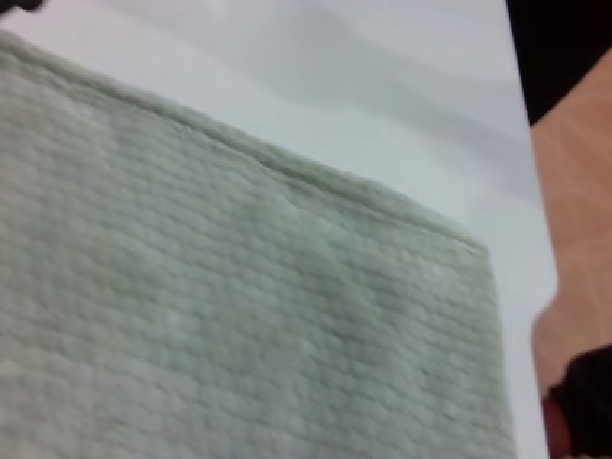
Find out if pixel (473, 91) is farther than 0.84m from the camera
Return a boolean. false
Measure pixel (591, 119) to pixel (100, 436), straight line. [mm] 1983mm
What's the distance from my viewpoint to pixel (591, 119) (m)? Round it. 2.10m
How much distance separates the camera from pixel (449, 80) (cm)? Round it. 59cm
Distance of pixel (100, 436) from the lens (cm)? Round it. 29cm
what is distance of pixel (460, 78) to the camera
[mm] 604mm
